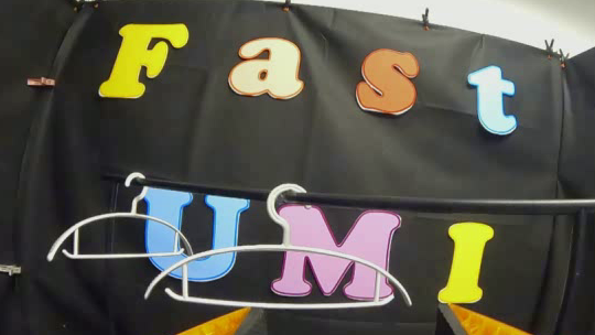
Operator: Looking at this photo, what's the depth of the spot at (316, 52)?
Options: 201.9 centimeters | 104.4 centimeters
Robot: 104.4 centimeters
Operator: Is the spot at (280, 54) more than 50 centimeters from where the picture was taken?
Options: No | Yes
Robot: Yes
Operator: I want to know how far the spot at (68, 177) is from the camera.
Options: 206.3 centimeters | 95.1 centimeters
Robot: 95.1 centimeters
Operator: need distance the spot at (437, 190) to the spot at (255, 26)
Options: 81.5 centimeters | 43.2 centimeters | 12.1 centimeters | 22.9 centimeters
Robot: 81.5 centimeters
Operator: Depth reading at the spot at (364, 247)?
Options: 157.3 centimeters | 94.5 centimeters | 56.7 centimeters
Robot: 94.5 centimeters
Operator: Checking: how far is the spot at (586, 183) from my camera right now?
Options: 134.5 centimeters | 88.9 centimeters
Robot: 88.9 centimeters
